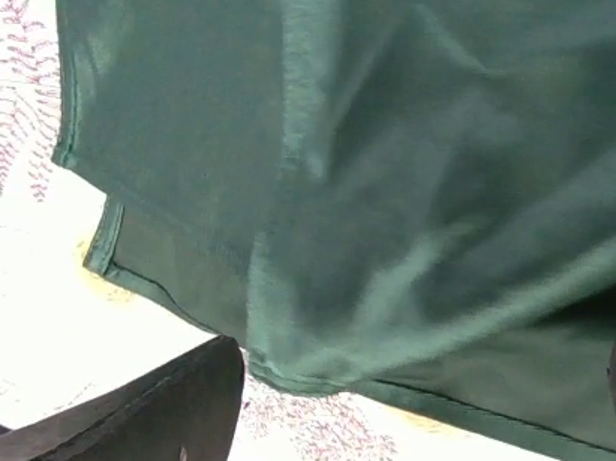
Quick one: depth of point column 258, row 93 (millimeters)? 225 mm
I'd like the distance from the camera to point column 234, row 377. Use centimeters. 15 cm
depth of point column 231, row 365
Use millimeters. 145 mm
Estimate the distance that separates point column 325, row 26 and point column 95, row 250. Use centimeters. 15 cm
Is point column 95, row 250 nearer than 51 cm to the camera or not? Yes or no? yes
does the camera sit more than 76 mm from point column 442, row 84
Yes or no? yes
